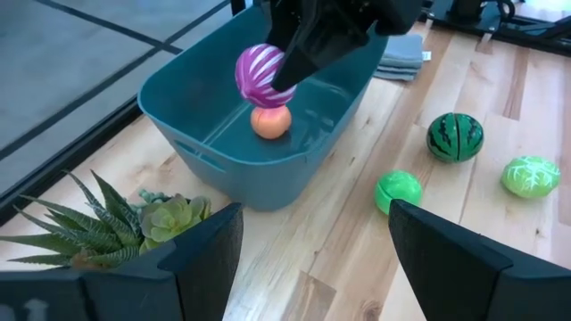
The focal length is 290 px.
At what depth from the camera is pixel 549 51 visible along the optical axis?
52.9cm

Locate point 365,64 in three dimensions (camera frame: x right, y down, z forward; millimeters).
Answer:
(106, -136, 396)

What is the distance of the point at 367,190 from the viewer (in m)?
0.35

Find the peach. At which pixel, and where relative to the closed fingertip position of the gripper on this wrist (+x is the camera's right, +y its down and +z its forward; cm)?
(270, 120), offset (-3.3, -7.4, 26.3)

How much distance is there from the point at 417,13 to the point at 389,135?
235mm

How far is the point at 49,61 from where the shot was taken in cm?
185.3

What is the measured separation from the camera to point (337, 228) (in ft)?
1.06

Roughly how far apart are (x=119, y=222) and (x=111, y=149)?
0.723 ft

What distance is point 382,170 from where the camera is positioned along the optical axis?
372 mm

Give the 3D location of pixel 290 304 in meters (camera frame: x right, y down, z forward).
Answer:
(0.002, 0.136, 0.277)

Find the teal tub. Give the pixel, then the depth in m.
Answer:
[267, 174], 0.246 m

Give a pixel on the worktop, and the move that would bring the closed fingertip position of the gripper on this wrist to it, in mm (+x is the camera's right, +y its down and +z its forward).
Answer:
(358, 259), offset (64, 81, 194)

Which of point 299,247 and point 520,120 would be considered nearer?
point 299,247

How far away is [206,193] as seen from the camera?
1.157 feet

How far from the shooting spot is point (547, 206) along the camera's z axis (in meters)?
0.34

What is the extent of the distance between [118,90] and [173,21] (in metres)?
0.80

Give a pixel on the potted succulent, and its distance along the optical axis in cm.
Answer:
(116,222), 21.6 cm

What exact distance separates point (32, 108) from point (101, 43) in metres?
0.67

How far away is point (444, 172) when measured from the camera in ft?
1.21

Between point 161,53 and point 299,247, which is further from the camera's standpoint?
point 161,53

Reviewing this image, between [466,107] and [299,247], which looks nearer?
[299,247]
